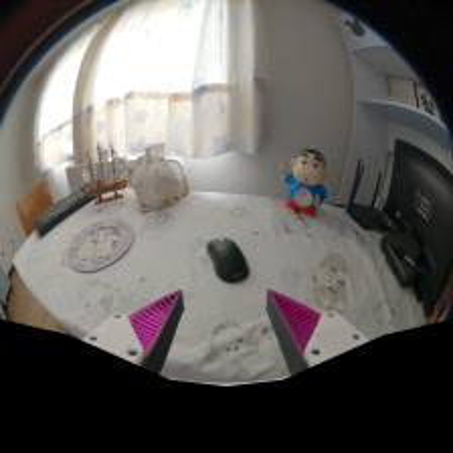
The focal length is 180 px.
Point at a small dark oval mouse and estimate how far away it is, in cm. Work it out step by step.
Pixel: (229, 265)
Edges: (215, 265), (242, 255)
Apparent size = sqrt((242 - 215)^2 + (265 - 255)^2) = 29 px
True size: about 5.9 cm
Depth = focal length * true size / apparent size = 180 * 5.9 / 29 = 36.6 cm
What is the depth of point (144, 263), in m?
0.354
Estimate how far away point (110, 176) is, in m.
0.555
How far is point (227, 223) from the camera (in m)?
0.507
